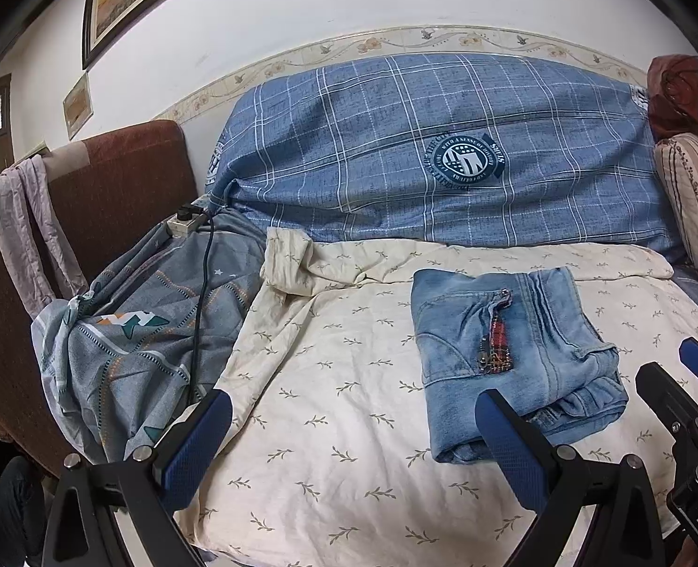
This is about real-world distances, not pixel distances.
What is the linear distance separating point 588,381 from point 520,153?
0.452 metres

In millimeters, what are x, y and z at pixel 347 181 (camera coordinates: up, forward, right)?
(190, 511, -3)

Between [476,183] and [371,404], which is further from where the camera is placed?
[476,183]

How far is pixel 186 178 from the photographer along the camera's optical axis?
2.838 ft

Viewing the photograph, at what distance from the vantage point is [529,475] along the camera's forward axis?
2.22 inches

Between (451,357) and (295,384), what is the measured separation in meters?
0.178

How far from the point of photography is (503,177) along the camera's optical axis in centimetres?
45.0

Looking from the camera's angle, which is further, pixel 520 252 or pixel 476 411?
pixel 520 252

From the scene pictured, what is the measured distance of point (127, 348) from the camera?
0.258 metres

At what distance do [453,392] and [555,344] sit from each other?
12.2cm

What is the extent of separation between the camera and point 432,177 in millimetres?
465

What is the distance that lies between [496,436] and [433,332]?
0.171m

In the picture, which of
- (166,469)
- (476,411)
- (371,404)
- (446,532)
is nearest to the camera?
(166,469)

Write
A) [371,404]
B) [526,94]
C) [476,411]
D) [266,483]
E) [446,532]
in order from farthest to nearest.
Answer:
[526,94], [371,404], [266,483], [446,532], [476,411]

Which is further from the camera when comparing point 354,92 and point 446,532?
point 354,92

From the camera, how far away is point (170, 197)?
79.3 cm

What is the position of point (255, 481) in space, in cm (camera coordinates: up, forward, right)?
(-17.9, 20.7, -8.7)

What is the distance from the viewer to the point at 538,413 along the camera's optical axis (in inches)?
6.99

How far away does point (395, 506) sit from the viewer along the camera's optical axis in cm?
17.3

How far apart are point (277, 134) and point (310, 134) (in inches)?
2.61

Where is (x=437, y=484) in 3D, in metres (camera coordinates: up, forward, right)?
(-0.160, 0.182, 0.072)

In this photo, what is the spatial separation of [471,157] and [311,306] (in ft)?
1.284

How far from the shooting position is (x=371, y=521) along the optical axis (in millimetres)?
166
